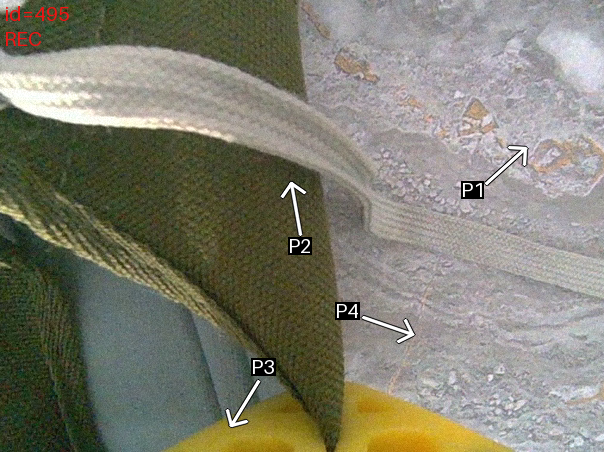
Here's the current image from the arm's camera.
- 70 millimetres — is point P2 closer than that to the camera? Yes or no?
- no
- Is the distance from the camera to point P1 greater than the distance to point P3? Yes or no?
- yes
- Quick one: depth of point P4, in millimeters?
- 125 millimetres
